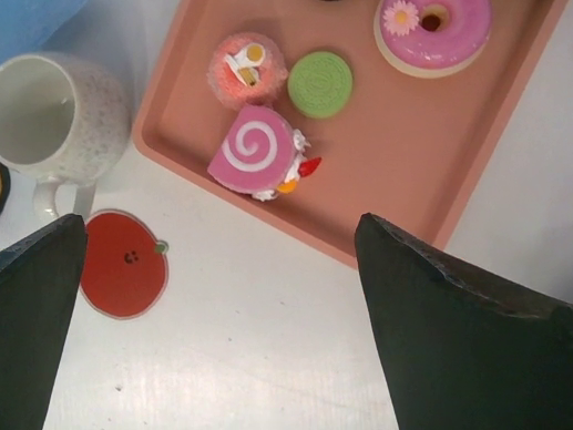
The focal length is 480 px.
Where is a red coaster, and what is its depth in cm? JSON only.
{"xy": [123, 263], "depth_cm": 38.7}
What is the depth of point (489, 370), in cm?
7.6
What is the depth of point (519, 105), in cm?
31.8
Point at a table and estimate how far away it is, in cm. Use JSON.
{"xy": [251, 346], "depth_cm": 36.1}
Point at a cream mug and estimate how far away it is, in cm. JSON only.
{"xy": [50, 119], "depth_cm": 36.2}
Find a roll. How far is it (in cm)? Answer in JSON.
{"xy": [251, 149], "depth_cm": 31.6}
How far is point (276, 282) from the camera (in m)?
0.358
